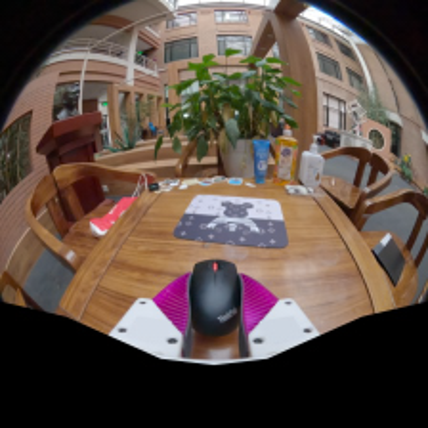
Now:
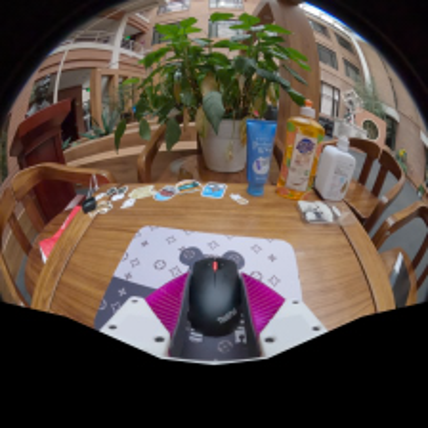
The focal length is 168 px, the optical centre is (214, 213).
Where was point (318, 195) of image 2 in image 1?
[299, 183]
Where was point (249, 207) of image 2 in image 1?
[256, 189]
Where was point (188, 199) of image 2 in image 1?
[220, 186]
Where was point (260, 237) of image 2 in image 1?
[261, 199]
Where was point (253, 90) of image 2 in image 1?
[259, 115]
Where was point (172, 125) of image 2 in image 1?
[202, 142]
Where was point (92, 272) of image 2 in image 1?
[168, 213]
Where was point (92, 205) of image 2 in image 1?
[156, 187]
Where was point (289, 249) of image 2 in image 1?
[277, 203]
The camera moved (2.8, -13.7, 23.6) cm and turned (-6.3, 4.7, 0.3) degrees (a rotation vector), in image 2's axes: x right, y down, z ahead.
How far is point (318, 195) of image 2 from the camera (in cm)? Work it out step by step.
In image 1: (299, 183)
Lens distortion: too large to triangulate
Estimated depth ≈ 36.6 cm
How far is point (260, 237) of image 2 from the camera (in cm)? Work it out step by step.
In image 1: (261, 199)
Lens distortion: small
Without the rotation = (261, 199) rotated by (6.3, -4.7, -0.3) degrees = (247, 180)
Shift in y = 180 - 237 = -57 px
Pixels from centre = 180 - 213 = -33 px
Depth = (focal length · move down - pixels from centre · move ahead) / shift = (168 · (-13.7) - (-33) · 23.6) / (-57) = (-2301.6 - (-778.8)) / (-57) = -1522.8 / (-57) = 26.7 cm
